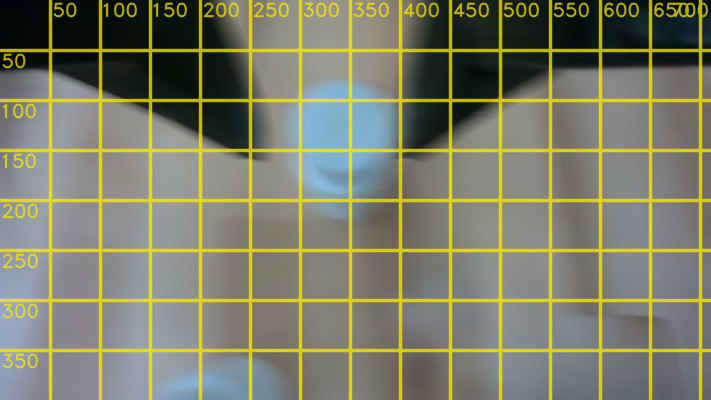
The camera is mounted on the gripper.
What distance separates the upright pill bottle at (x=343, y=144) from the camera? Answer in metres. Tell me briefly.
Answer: Close to 0.123 meters.
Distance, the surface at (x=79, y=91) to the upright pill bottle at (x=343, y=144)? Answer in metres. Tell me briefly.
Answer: roughly 0.186 meters
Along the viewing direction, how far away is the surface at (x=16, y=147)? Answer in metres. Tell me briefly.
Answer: Approximately 0.200 meters.
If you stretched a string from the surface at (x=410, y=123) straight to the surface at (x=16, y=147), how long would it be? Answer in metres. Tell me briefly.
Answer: Somewhere around 0.232 meters.
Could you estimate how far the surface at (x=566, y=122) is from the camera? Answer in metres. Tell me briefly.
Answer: 0.206 meters from the camera.
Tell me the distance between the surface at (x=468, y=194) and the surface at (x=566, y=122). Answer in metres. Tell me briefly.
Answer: Roughly 0.074 meters.
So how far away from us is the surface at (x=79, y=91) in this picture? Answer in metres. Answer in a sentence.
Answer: I'd say 0.210 meters.
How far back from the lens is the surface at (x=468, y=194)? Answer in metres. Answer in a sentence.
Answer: The camera is 0.194 meters from the surface at (x=468, y=194).
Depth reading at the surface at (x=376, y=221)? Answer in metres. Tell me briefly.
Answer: Around 0.190 meters.
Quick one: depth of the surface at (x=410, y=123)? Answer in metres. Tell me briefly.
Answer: Roughly 0.092 meters.
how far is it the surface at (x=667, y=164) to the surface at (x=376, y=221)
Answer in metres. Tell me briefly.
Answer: Close to 0.166 meters.
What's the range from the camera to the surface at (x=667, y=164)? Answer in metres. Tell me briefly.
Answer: Close to 0.200 meters.
